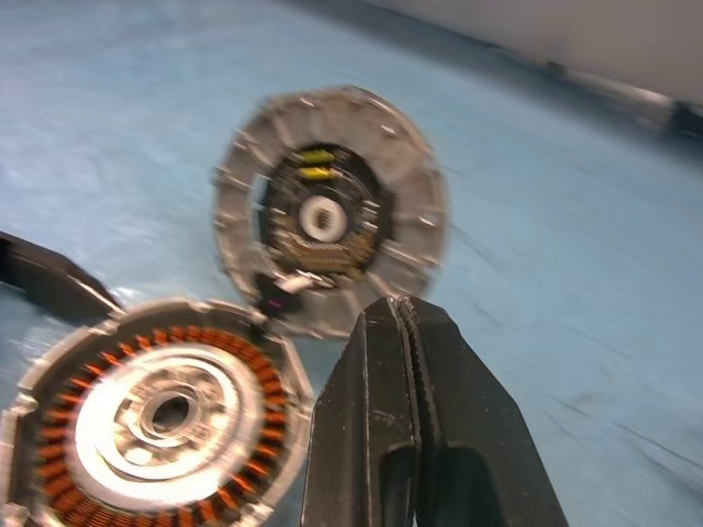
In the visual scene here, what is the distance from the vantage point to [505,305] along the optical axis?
0.245 m

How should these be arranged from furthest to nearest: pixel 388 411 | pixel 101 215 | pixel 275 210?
pixel 101 215 > pixel 275 210 > pixel 388 411

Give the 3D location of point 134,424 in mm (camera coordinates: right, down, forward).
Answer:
(-70, 53, 143)

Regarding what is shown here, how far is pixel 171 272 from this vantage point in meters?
0.235

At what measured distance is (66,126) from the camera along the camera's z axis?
0.323 meters

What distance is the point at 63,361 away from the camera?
15.1 cm

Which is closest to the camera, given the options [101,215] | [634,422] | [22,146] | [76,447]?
[76,447]

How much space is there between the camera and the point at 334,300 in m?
0.168

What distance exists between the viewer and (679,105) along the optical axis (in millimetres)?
481

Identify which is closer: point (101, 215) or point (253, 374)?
point (253, 374)

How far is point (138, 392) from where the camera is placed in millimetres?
151

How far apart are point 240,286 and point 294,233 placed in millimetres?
31

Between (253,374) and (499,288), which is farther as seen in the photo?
(499,288)

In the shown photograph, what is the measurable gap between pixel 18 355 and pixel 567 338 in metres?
0.267

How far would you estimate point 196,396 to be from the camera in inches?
5.97

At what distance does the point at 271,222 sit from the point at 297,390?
2.56 inches

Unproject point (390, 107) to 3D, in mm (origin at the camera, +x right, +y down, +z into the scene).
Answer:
(15, -55, 151)

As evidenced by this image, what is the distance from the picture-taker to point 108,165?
11.62 inches

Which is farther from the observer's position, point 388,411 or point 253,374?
point 253,374

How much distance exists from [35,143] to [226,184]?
22.5 centimetres

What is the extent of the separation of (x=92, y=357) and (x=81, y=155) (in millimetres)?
203

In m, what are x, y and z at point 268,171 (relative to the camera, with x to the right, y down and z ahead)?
(-0.030, -0.036, 0.169)

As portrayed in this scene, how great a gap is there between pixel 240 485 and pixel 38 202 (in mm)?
227
